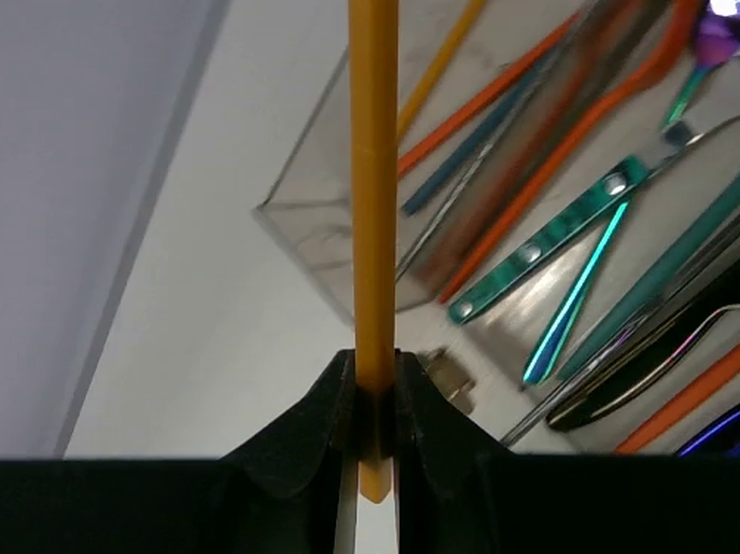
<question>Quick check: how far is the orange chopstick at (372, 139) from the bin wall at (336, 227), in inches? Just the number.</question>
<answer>8.7</answer>
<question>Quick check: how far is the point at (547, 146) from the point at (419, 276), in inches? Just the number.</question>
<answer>3.6</answer>
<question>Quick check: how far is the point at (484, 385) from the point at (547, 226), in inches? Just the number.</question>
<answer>3.6</answer>
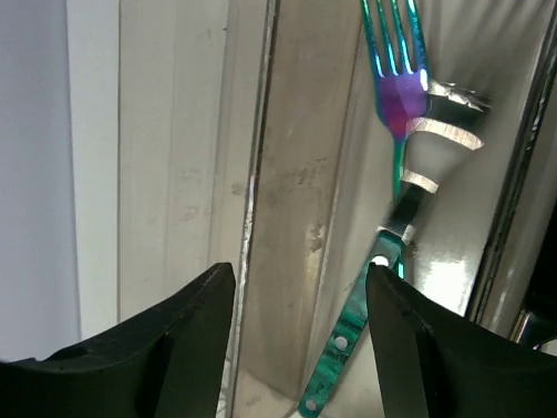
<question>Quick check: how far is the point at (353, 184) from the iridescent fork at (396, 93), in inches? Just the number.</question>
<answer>1.7</answer>
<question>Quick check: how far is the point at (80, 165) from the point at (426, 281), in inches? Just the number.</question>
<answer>10.6</answer>
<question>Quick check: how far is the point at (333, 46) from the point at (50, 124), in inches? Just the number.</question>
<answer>10.8</answer>
